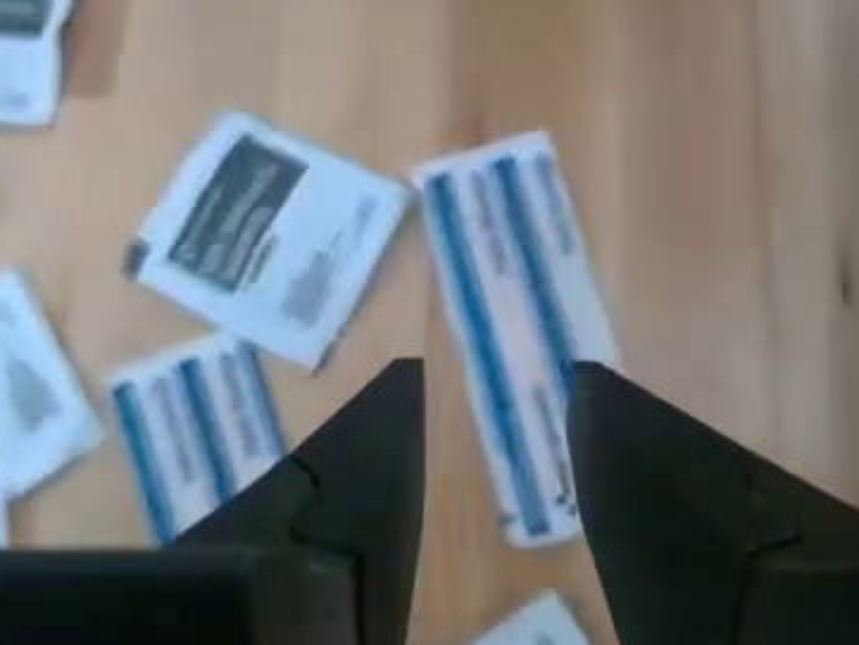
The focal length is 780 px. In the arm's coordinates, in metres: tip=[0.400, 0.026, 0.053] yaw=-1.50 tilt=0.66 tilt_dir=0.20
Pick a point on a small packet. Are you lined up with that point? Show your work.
Small packet: at (193, 401)
Going straight down, the gripper lands at: (501, 424)
Offset right in the image ≈ -0.072 m
Offset up in the image ≈ 0.006 m
Image right, in the arm's axes = (cos(yaw), sin(yaw)) = (cos(-1.50), sin(-1.50)) = (0.071, -0.997)
Image up, in the arm's axes = (-sin(yaw), cos(yaw)) = (0.997, 0.071)
Move = offset right * image right + offset up * image up = -0.072 * (0.071, -0.997) + 0.006 * (0.997, 0.071) = (0.001, 0.072) m
Goal = tip + move = (0.400, 0.026) + (0.001, 0.072) = (0.401, 0.098) m
Distance to move = sqrt(0.001^2 + 0.072^2) = 0.072 m
Lined up (within 0.02 m)? 0.072 >= 0.02, so no
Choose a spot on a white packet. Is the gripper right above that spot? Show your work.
White packet: at (272, 222)
Going straight down, the gripper lands at: (501, 424)
Offset right in the image ≈ -0.055 m
Offset up in the image ≈ 0.049 m
Image right, in the arm's axes = (cos(yaw), sin(yaw)) = (cos(-1.50), sin(-1.50)) = (0.071, -0.997)
Image up, in the arm's axes = (-sin(yaw), cos(yaw)) = (0.997, 0.071)
Move = offset right * image right + offset up * image up = -0.055 * (0.071, -0.997) + 0.049 * (0.997, 0.071) = (0.045, 0.058) m
Goal = tip + move = (0.400, 0.026) + (0.045, 0.058) = (0.445, 0.084) m
Distance to move = sqrt(0.045^2 + 0.058^2) = 0.073 m
Lined up (within 0.02 m)? 0.073 >= 0.02, so no
